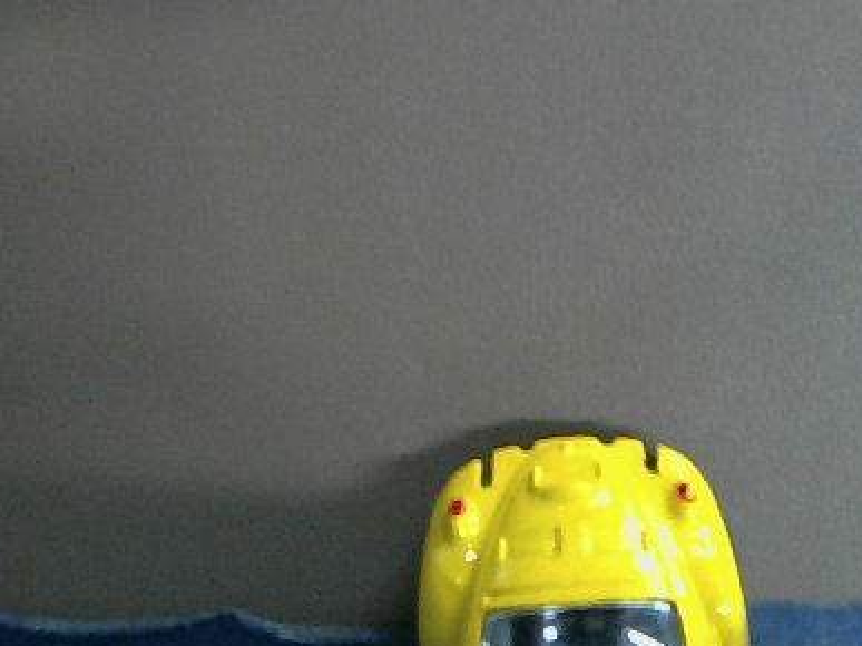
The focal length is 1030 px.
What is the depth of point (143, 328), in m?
0.168
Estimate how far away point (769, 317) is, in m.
0.163
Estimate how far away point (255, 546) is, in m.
0.168
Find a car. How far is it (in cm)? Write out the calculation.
Location: (580, 580)
Endpoints: (419, 582), (740, 582)
Size in pixels = 740 - 419 = 321 px
Actual size ~ 4.5 cm
Depth = focal length * actual size / size in pixels = 1030 * 4.5 / 321 = 14.4 cm
